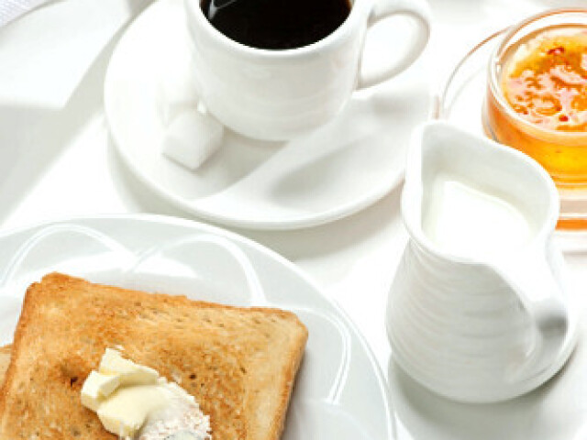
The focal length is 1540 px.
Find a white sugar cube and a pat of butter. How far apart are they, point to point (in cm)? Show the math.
White sugar cube: pixel (192, 138), depth ≈ 57.3 cm
Pat of butter: pixel (130, 408), depth ≈ 49.6 cm
Gap across the image ≈ 9.2 cm
Depth gap = 57.3 - 49.6 = 7.7 cm
Straight-line distance = √(gap across the image² + depth gap²) = √(9.2² + 7.7²) = 12.0 cm
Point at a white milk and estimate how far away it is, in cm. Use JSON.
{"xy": [471, 220], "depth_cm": 48.5}
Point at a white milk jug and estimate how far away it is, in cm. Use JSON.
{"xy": [478, 270], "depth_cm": 46.8}
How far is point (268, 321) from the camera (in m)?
0.533
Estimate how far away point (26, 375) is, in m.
0.521
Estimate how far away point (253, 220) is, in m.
0.561
